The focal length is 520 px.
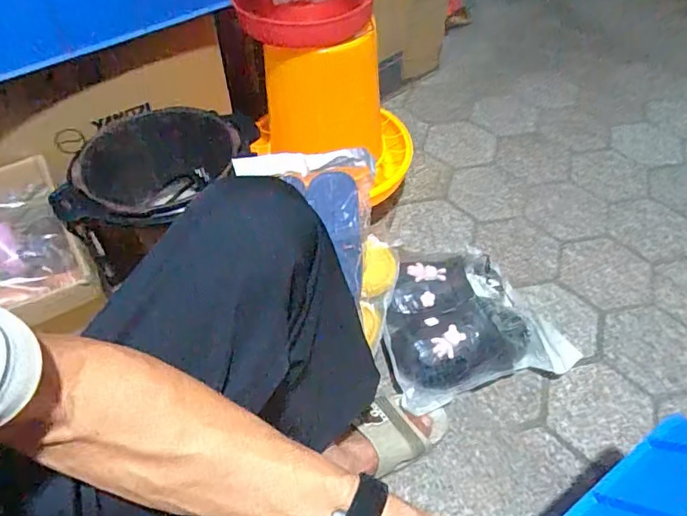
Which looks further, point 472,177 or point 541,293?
point 472,177

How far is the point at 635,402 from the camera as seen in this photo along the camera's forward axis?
837 mm

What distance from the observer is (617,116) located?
1.34 m

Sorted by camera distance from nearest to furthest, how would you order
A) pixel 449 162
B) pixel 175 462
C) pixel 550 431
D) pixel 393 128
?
pixel 175 462
pixel 550 431
pixel 393 128
pixel 449 162

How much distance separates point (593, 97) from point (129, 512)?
141.7 cm

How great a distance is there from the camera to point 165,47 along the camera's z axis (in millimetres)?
875

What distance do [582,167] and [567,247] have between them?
271 mm

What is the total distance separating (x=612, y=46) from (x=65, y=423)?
165.2cm

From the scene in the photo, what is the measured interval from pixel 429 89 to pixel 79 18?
0.88 metres

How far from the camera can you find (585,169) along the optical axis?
3.981 feet

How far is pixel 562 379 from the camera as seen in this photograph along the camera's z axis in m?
0.87

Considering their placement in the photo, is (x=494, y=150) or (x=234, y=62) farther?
(x=494, y=150)

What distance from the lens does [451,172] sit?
1204 mm

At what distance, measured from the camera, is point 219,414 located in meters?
0.33

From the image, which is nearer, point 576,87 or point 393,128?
point 393,128

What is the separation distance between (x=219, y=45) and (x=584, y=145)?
875 mm

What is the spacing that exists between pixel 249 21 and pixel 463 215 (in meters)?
0.57

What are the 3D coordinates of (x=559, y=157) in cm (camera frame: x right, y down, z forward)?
(51.5, -23.8, 123.6)

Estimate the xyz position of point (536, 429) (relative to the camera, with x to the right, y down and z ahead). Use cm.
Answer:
(30.4, 27.0, 81.2)

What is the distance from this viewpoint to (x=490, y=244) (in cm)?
106.7

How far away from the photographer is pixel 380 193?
99.1 cm

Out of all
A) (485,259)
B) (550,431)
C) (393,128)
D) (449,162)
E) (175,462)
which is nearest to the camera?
(175,462)

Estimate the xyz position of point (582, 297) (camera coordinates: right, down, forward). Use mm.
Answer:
(454, 75, 978)
